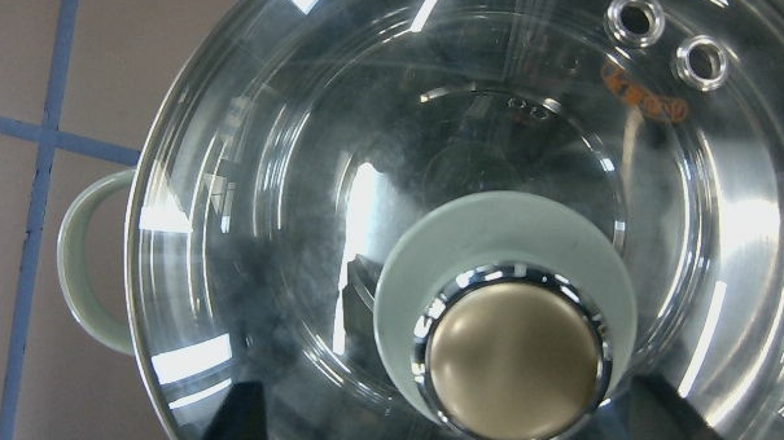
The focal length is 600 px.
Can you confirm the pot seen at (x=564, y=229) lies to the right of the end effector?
yes
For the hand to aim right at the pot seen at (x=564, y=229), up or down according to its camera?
up
